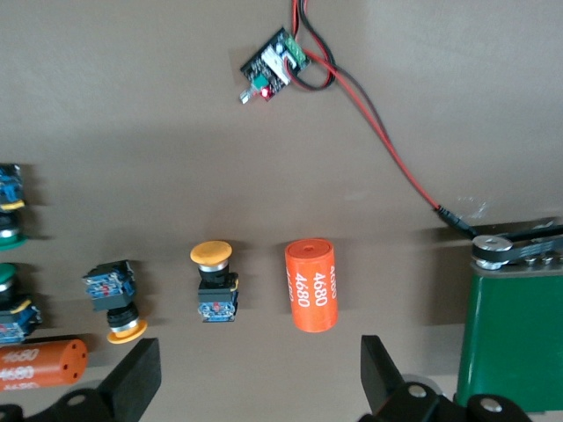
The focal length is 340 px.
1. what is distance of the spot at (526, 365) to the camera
Relative to the camera, the spot at (526, 365) sits at a depth of 0.310m.
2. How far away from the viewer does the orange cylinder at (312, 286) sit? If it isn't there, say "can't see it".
The distance from the camera to the orange cylinder at (312, 286) is 0.311m.
